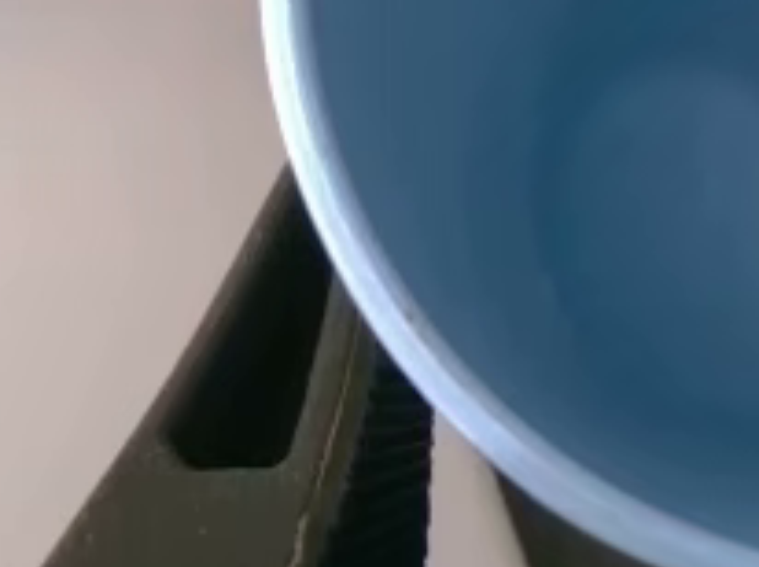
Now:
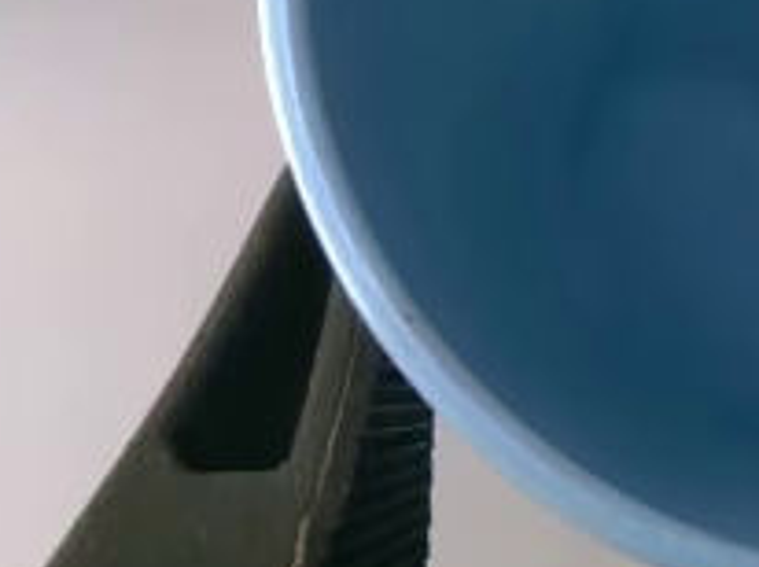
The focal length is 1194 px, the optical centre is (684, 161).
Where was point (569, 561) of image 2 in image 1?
out of view
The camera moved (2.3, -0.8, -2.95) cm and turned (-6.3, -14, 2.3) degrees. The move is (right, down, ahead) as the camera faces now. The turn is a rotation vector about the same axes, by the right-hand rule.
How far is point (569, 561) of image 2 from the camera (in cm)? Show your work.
Match in image 1: out of view, so can't triangulate
Depth by eye: about 38.4 cm
